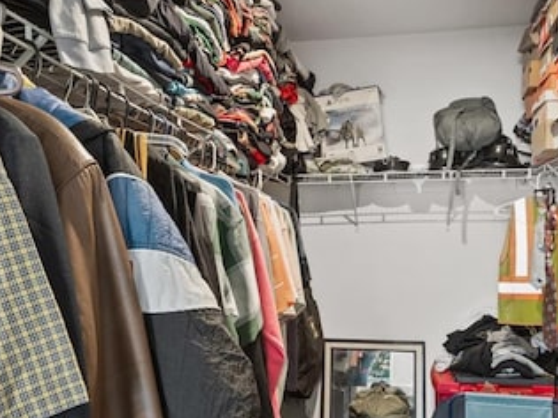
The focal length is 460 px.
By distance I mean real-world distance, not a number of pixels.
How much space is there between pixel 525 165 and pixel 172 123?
196 centimetres

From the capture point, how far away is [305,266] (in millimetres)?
2235

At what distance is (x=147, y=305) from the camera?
669 mm

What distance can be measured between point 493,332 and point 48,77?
2.23 m

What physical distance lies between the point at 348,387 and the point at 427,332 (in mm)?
596

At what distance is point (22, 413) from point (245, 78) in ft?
5.43

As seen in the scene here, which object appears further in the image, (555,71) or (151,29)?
(555,71)

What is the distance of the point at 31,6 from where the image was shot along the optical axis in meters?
0.97

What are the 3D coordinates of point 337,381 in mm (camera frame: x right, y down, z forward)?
(370, 1079, 2727)

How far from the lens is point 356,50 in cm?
297

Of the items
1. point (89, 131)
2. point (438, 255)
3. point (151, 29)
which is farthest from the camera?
point (438, 255)

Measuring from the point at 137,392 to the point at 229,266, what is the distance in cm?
50

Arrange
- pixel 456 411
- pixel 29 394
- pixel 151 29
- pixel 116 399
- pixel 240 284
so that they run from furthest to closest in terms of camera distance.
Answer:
pixel 456 411, pixel 151 29, pixel 240 284, pixel 116 399, pixel 29 394

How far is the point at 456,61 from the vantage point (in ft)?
9.16

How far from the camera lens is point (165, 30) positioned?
1351 millimetres

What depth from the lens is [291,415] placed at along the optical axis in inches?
89.3

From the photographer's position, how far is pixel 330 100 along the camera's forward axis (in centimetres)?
287

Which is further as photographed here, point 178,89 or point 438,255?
point 438,255

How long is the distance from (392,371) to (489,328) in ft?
2.10

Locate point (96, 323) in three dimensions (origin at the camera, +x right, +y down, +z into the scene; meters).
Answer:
(-0.24, 0.16, 0.63)

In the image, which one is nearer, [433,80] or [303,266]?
[303,266]

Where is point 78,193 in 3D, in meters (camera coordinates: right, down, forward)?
(-0.27, -0.02, 0.65)

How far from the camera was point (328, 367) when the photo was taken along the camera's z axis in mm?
2736
